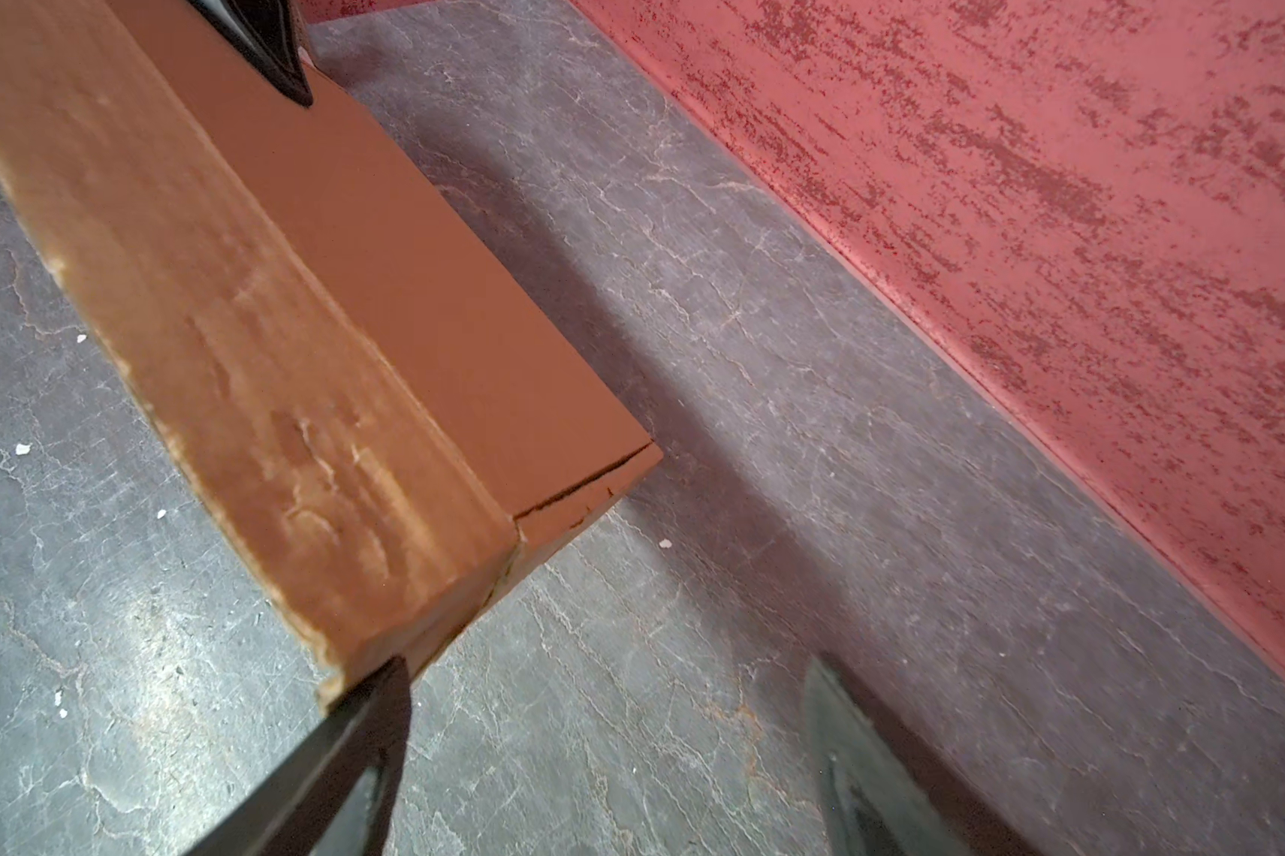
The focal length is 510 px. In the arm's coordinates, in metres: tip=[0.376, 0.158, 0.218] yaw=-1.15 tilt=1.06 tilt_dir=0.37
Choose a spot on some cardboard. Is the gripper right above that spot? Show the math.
Cardboard: pixel (398, 441)
Where the gripper would land: (550, 735)
Error right in the picture ≈ -0.041 m
Error up in the picture ≈ 0.040 m
Picture right, in the arm's axes = (cos(yaw), sin(yaw)) = (cos(-1.15), sin(-1.15)) = (0.408, -0.913)
Picture up, in the arm's axes = (-sin(yaw), cos(yaw)) = (0.913, 0.408)
Move = error right × picture right + error up × picture up = -0.041 × (0.408, -0.913) + 0.040 × (0.913, 0.408) = (0.020, 0.054) m
Target = tip + move = (0.376, 0.158) + (0.020, 0.054) = (0.396, 0.212) m
Length of the move = √(0.020² + 0.054²) = 0.058 m
Lined up (within 0.02 m)? 0.058 ≥ 0.02, so no
